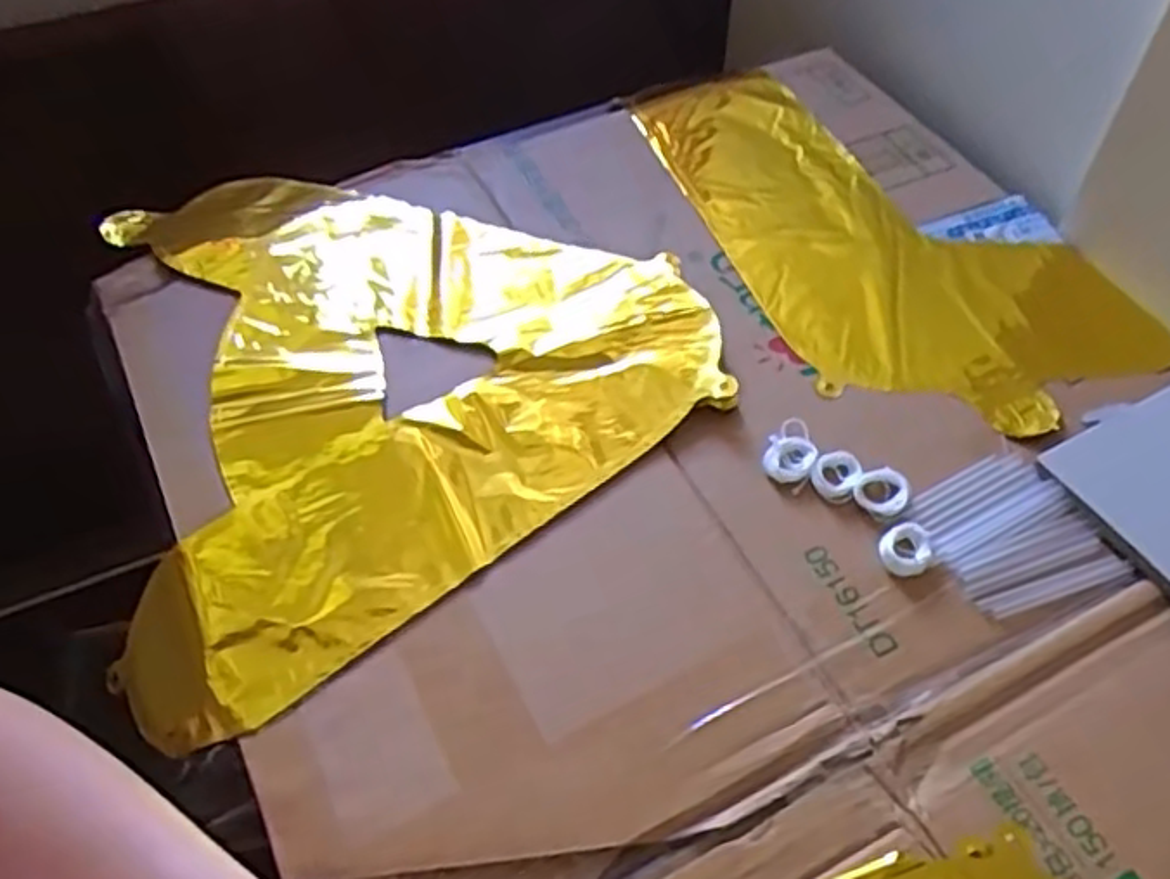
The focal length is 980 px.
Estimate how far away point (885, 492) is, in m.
0.50
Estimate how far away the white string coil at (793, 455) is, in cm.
51.9
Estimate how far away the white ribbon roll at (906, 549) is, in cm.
48.5
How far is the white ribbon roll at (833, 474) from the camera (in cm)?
51.2
